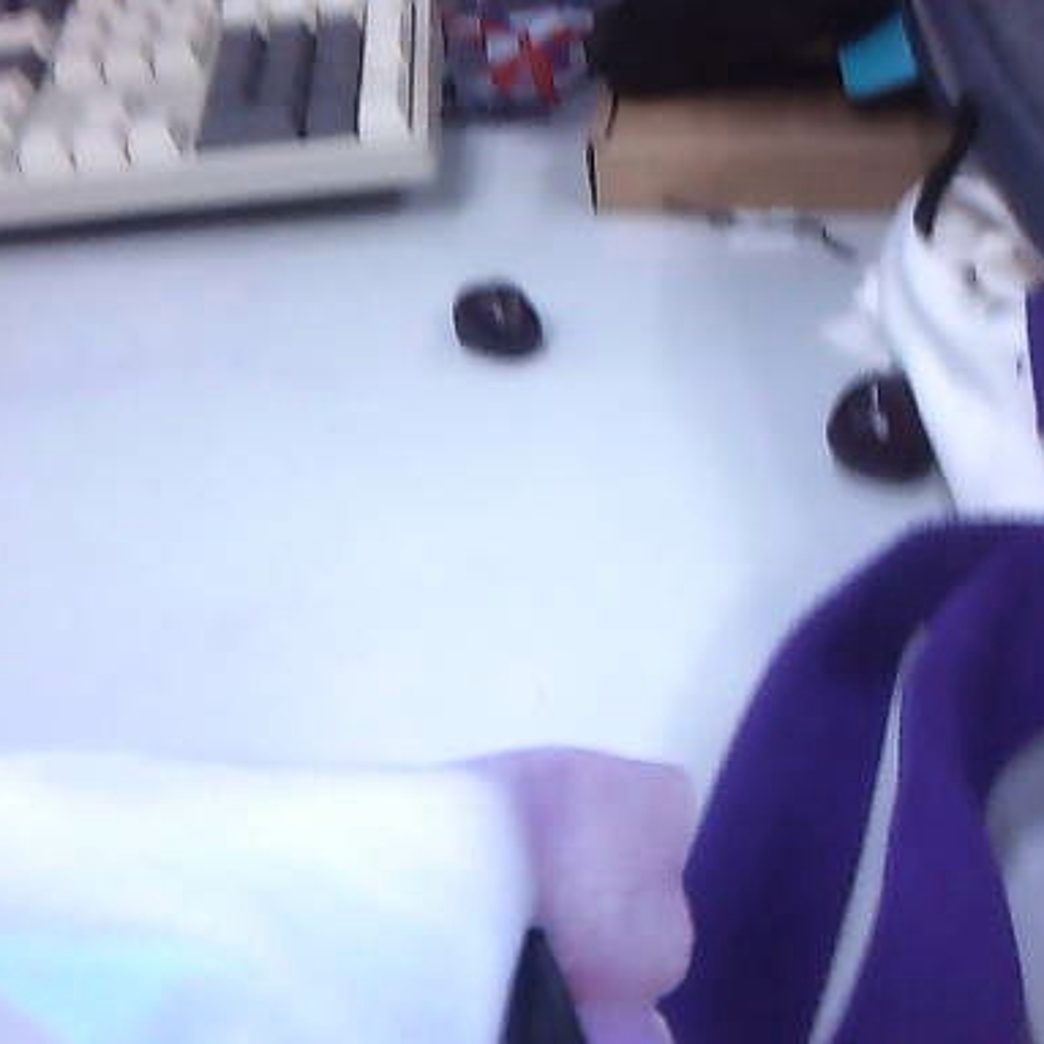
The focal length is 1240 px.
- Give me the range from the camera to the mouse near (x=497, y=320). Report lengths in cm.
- The depth is 38.7 centimeters.
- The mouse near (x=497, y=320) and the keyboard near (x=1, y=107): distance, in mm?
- My estimate is 223 millimeters.
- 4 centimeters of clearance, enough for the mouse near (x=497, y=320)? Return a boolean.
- True
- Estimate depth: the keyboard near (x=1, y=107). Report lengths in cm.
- The keyboard near (x=1, y=107) sits about 46.2 centimeters away.
